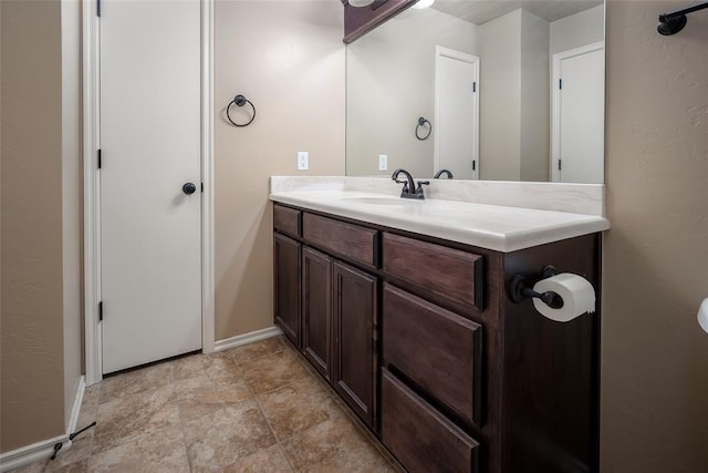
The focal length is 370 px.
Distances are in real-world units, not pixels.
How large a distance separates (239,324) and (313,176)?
0.99m

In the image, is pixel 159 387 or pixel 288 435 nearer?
pixel 288 435

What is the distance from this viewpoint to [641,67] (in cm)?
102

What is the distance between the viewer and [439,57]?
1.86 m

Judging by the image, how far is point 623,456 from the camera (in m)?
1.10

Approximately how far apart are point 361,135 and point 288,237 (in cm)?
86

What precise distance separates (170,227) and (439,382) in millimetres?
1572

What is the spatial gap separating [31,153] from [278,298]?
1317 mm

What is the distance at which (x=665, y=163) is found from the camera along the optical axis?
983 millimetres

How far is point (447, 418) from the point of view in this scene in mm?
969

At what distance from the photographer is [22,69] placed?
1189mm

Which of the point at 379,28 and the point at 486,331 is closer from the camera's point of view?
the point at 486,331

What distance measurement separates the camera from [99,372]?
1.79m

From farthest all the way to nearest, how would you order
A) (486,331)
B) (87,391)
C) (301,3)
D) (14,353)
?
1. (301,3)
2. (87,391)
3. (14,353)
4. (486,331)

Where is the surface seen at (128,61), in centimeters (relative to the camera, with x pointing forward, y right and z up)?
(175, -106, 82)

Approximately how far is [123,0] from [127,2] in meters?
0.02

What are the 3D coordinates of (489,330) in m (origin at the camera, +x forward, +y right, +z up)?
(0.85, 0.31, -0.22)

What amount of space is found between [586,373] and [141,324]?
1951mm

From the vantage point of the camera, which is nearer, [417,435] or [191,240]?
[417,435]

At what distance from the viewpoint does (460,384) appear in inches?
35.6

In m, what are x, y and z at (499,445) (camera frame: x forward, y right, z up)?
(0.84, 0.33, -0.48)

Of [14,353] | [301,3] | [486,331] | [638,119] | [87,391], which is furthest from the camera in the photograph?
[301,3]

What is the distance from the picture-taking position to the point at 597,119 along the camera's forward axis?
1.13 m
